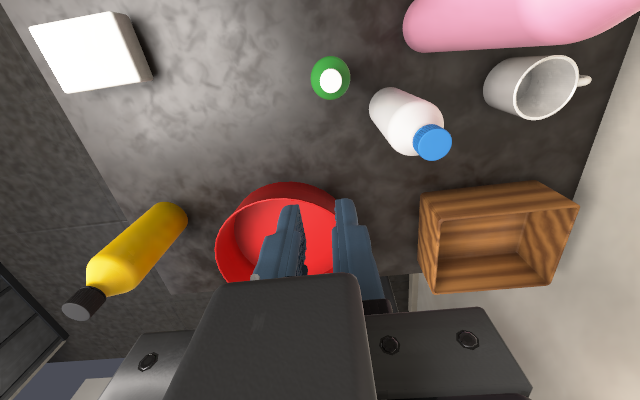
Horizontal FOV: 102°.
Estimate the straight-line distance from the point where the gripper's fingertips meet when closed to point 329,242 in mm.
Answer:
426

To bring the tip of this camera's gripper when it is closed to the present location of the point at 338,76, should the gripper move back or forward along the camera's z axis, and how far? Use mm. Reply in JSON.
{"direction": "forward", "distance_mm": 118}

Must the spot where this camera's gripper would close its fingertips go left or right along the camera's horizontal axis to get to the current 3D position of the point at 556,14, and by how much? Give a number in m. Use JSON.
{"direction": "right", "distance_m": 0.131}

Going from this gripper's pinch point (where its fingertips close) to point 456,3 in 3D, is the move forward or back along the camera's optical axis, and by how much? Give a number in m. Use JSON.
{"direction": "forward", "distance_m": 0.066}

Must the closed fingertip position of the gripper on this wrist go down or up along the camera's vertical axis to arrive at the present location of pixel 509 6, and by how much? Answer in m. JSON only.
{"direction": "up", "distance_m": 0.135}

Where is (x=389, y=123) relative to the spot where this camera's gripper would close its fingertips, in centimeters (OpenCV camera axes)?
(8.0, -10.1, 14.2)

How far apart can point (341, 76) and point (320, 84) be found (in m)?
0.04

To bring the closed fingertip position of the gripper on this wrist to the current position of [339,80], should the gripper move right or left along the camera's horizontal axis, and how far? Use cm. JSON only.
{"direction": "right", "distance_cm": 2.1}

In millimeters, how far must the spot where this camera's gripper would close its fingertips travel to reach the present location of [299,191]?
317

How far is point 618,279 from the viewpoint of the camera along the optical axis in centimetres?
44.6

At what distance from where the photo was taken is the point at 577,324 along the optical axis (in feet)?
1.77

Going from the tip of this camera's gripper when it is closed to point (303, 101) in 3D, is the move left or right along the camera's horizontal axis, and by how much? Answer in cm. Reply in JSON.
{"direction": "left", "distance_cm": 2.8}

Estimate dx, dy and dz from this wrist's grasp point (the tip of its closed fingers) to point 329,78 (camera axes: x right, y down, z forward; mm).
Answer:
(10, -142, 119)

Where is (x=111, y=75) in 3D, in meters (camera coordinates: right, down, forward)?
(-0.314, -0.187, 0.391)

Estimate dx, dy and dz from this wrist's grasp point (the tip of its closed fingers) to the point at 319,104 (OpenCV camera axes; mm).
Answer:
(-1, -175, 283)

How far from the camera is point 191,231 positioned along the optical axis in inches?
22.58

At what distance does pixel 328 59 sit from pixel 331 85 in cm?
4.2

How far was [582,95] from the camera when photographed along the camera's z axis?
0.43 metres

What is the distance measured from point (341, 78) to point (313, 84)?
47 mm

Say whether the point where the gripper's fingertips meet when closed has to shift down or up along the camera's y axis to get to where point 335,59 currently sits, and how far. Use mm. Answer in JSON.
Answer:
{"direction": "up", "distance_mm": 174}
